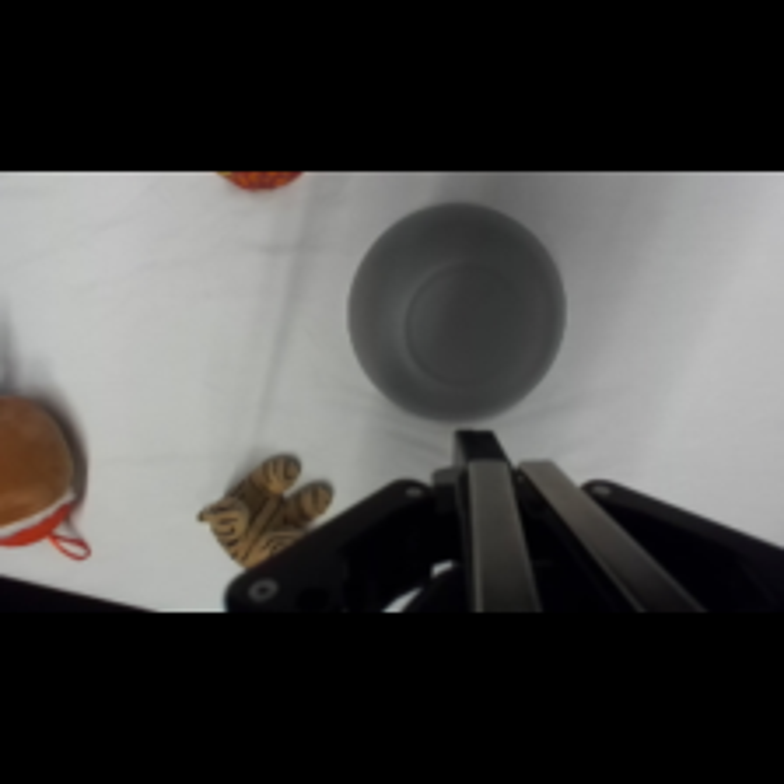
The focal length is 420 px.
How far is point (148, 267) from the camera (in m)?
0.335
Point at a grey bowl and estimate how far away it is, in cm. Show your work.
Location: (460, 313)
Endpoints: (351, 311), (565, 311)
Apparent span = 565 − 351 = 214 px
Actual span ≈ 15.2 cm
Distance from the camera = focal length × actual span ÷ apparent span = 420 × 15.2 ÷ 214 = 29.8 cm
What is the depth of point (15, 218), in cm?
32.6
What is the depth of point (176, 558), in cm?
40.6
